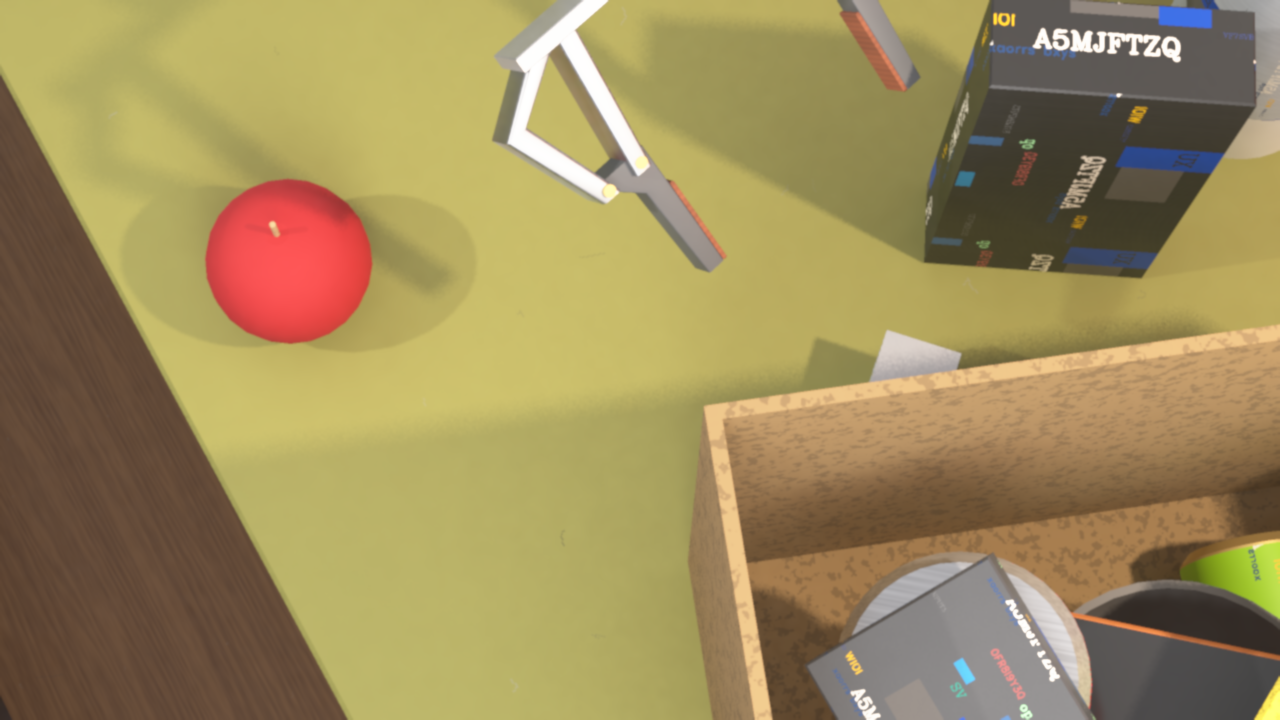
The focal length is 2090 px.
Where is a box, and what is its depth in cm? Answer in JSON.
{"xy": [1086, 133], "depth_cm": 74.8}
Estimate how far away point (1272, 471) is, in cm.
82.2
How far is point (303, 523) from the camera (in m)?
0.85
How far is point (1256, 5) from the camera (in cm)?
78.6
